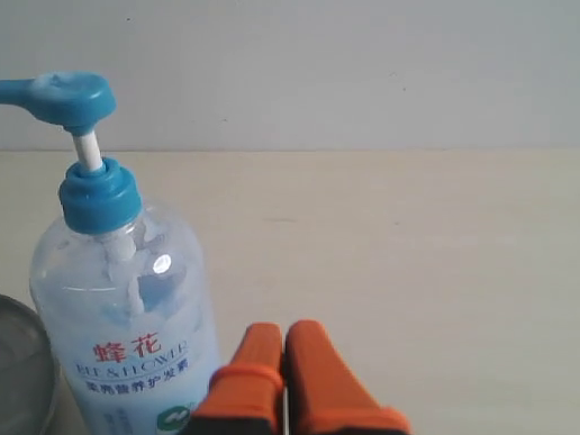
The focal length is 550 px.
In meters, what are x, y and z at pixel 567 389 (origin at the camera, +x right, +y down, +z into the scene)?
(0.200, 0.124, 0.411)

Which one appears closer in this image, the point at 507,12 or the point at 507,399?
the point at 507,399

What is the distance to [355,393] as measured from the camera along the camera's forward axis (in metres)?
0.087

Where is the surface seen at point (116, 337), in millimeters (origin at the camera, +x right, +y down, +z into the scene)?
(-81, 56, 260)

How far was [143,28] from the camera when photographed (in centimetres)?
60.3

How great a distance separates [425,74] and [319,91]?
11.8 centimetres

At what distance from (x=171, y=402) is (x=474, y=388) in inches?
9.05

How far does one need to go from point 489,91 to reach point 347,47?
6.54 inches

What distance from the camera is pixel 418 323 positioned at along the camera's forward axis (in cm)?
46.3

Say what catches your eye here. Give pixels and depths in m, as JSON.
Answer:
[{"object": "bottle", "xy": [128, 322], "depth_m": 0.259}]

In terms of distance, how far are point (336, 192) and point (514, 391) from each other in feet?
0.907

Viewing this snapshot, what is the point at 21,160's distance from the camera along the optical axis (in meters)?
0.684

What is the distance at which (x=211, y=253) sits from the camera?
538 mm

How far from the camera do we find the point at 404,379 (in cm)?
42.1

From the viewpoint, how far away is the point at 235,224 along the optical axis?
1.880 ft

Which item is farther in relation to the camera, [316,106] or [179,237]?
[316,106]

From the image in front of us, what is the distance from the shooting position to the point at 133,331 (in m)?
0.261

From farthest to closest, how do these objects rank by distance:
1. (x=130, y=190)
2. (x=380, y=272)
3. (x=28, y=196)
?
(x=28, y=196)
(x=380, y=272)
(x=130, y=190)
